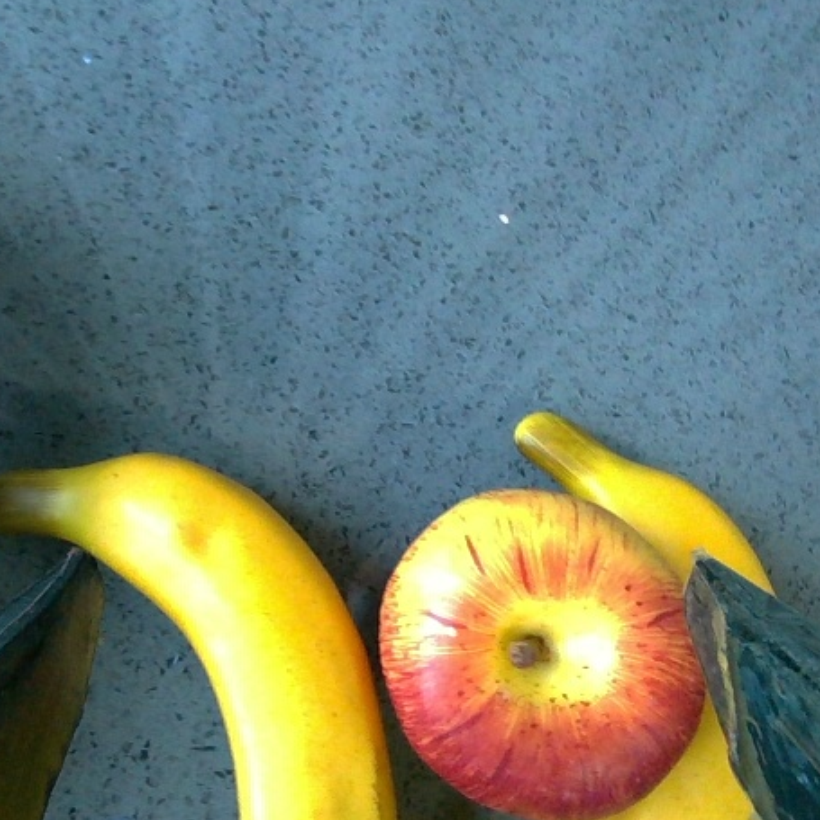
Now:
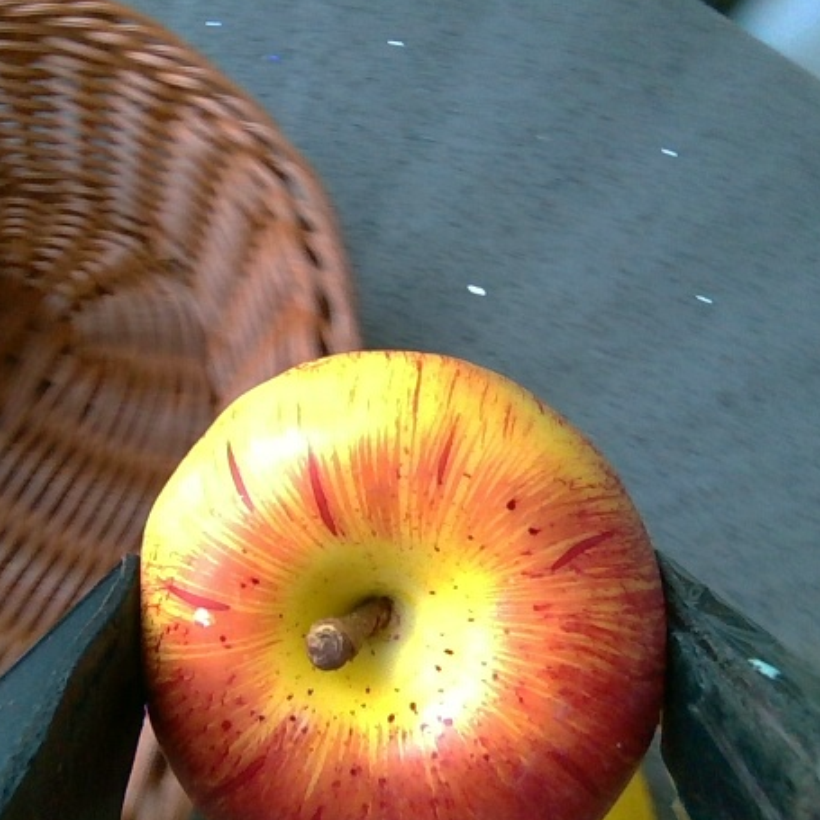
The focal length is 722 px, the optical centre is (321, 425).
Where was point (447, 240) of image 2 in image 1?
[16, 50]
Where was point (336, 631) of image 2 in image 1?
moved
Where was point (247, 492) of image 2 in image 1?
moved
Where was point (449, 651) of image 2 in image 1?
moved
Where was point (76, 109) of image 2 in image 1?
out of view
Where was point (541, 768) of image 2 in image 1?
moved
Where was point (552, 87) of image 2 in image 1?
out of view
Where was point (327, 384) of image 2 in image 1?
moved
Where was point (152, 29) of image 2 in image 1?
out of view
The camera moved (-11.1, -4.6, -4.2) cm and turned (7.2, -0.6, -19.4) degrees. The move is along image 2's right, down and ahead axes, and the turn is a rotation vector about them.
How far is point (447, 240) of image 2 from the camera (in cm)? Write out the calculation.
Match in image 1: (16, 50)
Lens distortion: small
With the camera's turn undone = (16, 50) rotated by (-7.2, 0.6, 19.4) degrees = (161, 87)
Parallax in x = 161 - 447 = -286 px
Pixels from centre = 161 - 321 = -160 px
Depth = (focal length · move right - pixels from centre · move ahead) / parallax = (722 · (-11.1) - (-160) · (-4.2)) / (-286) = (-8014.2 - 672) / (-286) = -8686.2 / (-286) = 30.4 cm
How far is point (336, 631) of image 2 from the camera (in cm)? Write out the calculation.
Match in image 1: it moved, so can't triangulate
Depth ≈ 8.2 cm
